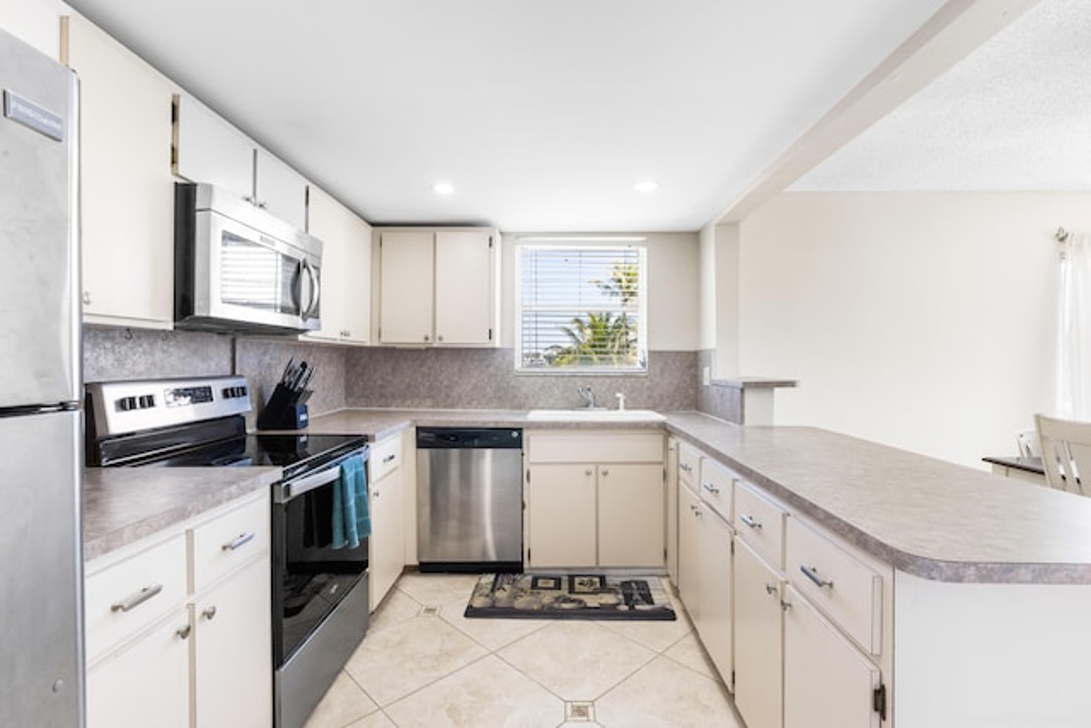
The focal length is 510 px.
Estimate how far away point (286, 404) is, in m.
2.500
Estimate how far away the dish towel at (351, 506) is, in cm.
206.6
